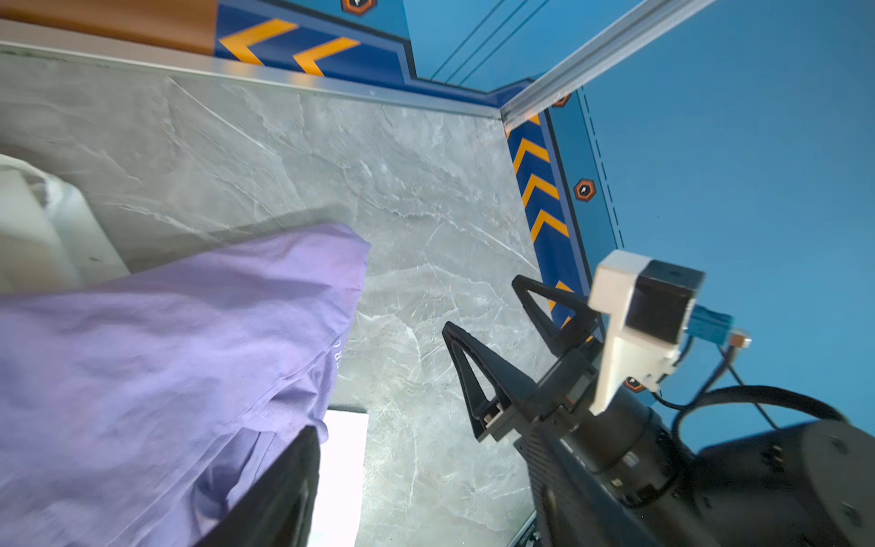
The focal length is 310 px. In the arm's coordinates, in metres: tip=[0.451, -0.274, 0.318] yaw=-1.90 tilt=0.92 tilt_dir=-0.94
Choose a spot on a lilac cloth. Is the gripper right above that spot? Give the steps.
Lilac cloth: pixel (183, 358)
Spot straight below the gripper: (266, 384)
Offset right in the picture ≈ -0.062 m
Offset up in the picture ≈ 0.022 m
Picture right, in the arm's axes = (cos(yaw), sin(yaw)) = (cos(-1.90), sin(-1.90)) = (-0.323, -0.946)
Picture up, in the arm's axes = (-sin(yaw), cos(yaw)) = (0.946, -0.323)
Move = offset right × picture right + offset up × picture up = -0.062 × (-0.323, -0.946) + 0.022 × (0.946, -0.323) = (0.041, 0.052) m
Target = tip + move = (0.451, -0.274) + (0.041, 0.052) = (0.492, -0.222) m
Length of the move = √(0.041² + 0.052²) = 0.066 m
Lined up (within 0.02 m)? 0.066 ≥ 0.02, so no
